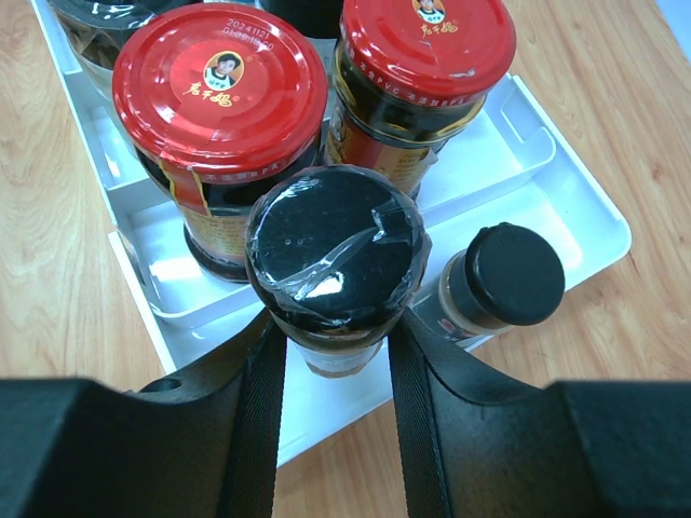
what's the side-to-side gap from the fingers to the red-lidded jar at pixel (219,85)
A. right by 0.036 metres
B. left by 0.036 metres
B
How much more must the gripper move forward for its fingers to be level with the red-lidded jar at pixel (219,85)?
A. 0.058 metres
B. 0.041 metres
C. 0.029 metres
B
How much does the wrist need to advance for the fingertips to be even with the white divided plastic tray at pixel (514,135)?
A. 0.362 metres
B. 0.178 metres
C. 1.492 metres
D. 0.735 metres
B
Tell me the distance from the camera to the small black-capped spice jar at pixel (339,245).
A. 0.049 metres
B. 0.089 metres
B
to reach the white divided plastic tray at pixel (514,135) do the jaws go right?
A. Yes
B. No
A
